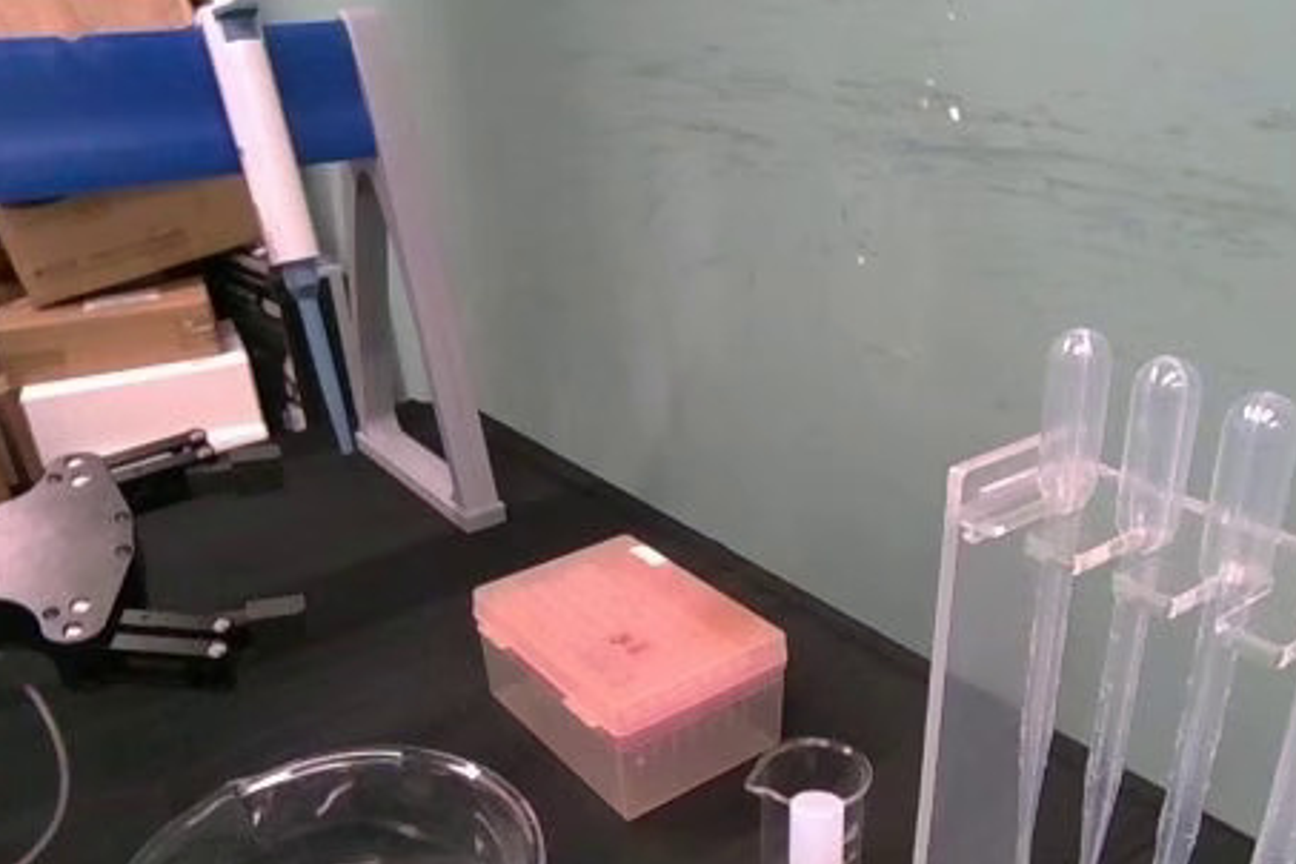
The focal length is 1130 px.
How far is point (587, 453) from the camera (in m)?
1.29
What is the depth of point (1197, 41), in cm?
59.3
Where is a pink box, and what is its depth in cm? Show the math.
Position in the image: (622, 659)
Edges: (551, 745), (702, 584)
Apparent span = √((702 − 551)² + (745 − 584)²) = 221 px
Actual span ≈ 9.2 cm
Distance = focal length × actual span / apparent span = 1130 × 9.2 / 221 = 47.0 cm
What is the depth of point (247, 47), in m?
0.52
